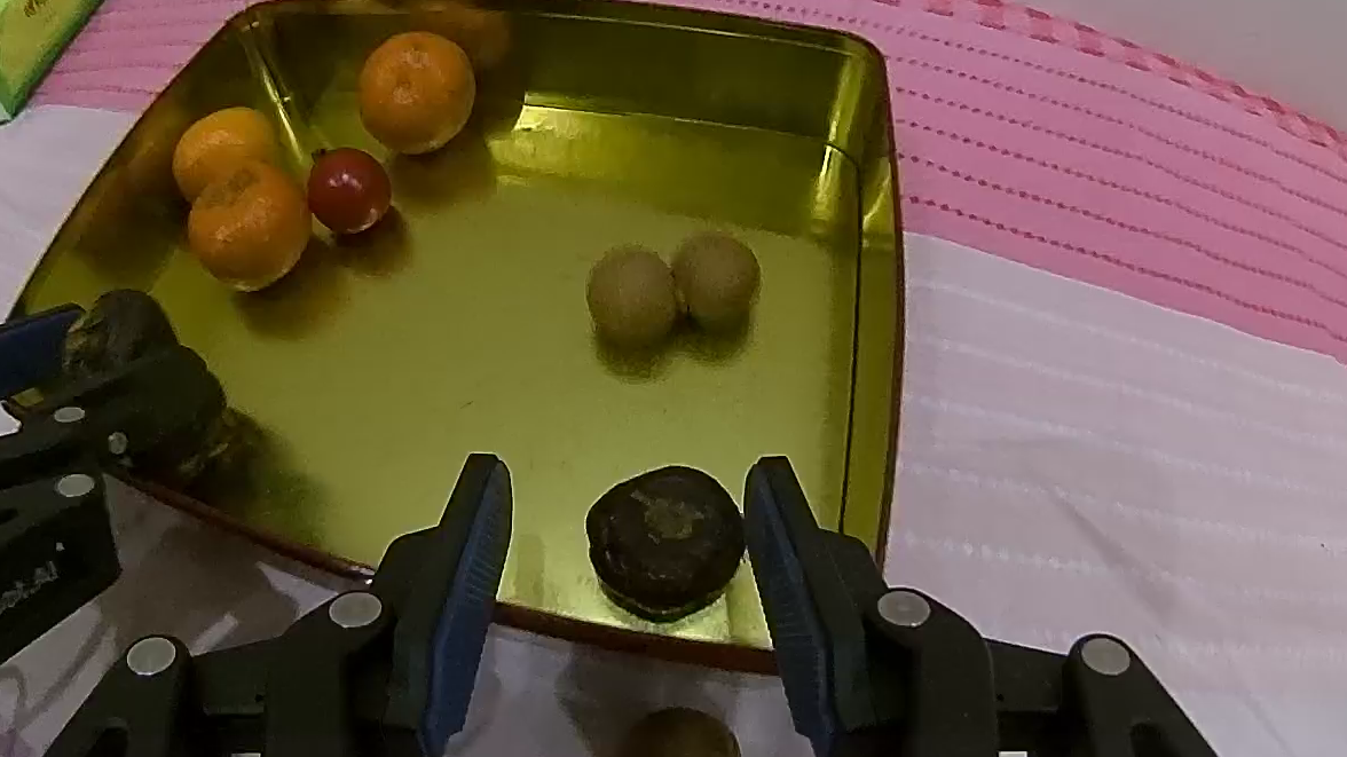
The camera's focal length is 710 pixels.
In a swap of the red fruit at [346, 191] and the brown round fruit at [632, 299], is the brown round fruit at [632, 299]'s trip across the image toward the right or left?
left
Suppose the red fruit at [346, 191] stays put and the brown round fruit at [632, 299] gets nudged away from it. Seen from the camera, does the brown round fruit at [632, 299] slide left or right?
right
